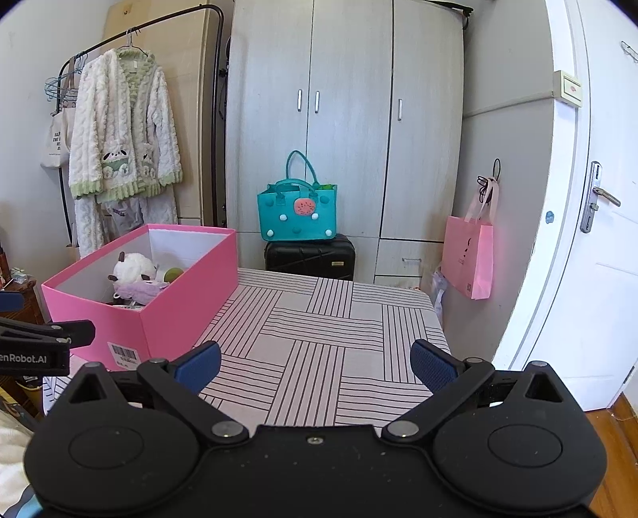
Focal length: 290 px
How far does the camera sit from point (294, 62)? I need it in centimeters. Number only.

100.6

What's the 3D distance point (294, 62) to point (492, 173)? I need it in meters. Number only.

0.907

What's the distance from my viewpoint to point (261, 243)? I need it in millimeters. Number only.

1349

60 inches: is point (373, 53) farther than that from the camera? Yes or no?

no

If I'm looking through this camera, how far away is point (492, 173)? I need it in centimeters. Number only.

91.9

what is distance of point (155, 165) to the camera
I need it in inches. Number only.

44.7

